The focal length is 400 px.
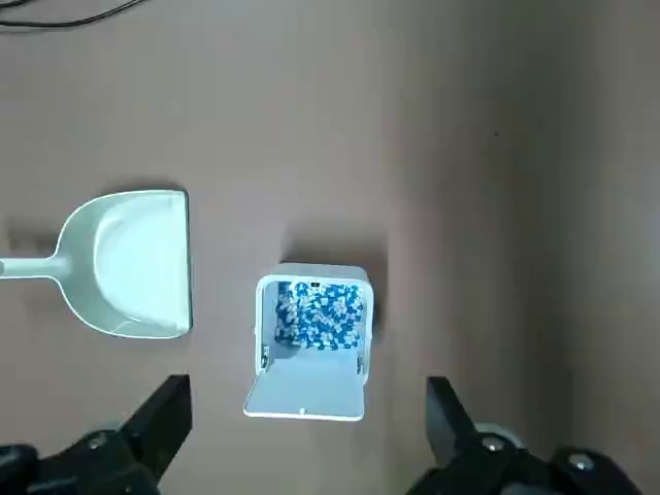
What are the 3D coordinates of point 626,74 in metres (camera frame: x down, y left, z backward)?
(-0.253, -0.417, -0.561)

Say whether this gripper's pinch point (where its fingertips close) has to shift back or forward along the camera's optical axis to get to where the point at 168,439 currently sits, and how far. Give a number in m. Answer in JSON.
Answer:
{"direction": "back", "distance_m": 0.033}

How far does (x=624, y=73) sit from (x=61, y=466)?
0.73 metres

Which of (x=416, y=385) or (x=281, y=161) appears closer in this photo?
(x=281, y=161)

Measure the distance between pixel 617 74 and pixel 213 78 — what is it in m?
0.58

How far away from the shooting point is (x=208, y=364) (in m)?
0.66

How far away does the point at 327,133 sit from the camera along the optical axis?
592mm

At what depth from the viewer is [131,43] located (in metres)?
0.58

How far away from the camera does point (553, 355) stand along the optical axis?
62.7 centimetres

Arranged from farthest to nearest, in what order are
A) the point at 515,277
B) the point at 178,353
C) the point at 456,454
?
the point at 178,353 → the point at 515,277 → the point at 456,454

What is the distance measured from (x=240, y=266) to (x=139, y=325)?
19.7 centimetres

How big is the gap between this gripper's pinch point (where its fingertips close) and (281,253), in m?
0.47

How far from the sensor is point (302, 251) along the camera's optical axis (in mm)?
621

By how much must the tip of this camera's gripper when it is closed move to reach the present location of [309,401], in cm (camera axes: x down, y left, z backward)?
(11.7, 1.6, -29.4)

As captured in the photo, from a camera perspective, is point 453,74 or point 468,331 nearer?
point 453,74

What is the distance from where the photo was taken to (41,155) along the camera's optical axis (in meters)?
0.61

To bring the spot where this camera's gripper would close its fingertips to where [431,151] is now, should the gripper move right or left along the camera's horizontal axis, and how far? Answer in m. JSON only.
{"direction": "right", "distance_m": 0.155}

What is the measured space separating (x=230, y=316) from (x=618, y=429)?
0.65 meters

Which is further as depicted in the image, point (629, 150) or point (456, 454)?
point (629, 150)

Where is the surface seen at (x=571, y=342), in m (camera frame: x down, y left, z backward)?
(0.141, -0.377, -0.623)

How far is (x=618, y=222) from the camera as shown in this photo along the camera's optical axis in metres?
0.59

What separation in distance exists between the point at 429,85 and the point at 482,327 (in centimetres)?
37.6

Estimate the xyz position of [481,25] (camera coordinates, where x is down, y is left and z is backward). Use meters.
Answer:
(-0.322, -0.211, -0.560)

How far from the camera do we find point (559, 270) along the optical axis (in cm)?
60.7

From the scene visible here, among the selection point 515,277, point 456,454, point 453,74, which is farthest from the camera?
point 515,277

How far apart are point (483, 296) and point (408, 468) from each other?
31.7 cm

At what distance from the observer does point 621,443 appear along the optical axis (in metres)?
0.64
